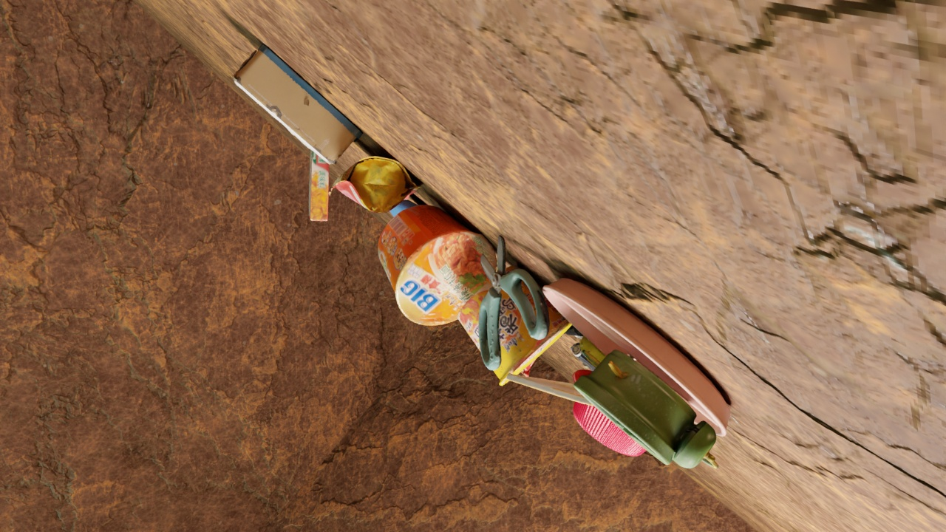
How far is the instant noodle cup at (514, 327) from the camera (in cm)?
90.3
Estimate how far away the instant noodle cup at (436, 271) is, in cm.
94.9
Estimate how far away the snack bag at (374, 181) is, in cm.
97.8
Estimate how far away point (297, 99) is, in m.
0.878
